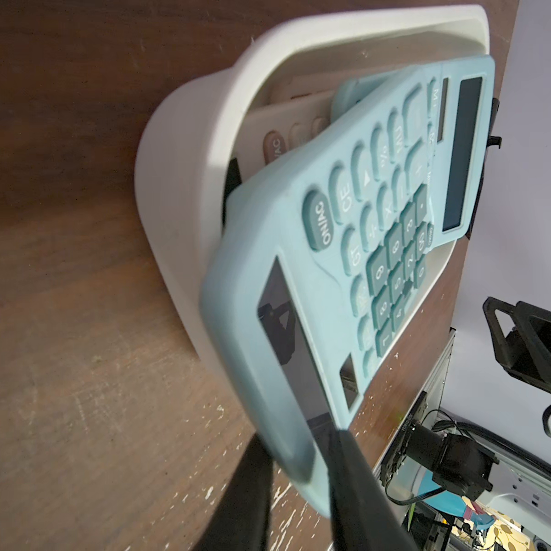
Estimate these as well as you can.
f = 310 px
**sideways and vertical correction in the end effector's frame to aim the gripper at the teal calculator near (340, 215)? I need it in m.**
0.014 m to the right, 0.059 m up

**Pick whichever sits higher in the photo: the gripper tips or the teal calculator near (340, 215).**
the teal calculator near (340, 215)

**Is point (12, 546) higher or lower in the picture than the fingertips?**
lower

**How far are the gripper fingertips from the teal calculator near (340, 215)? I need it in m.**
0.069 m

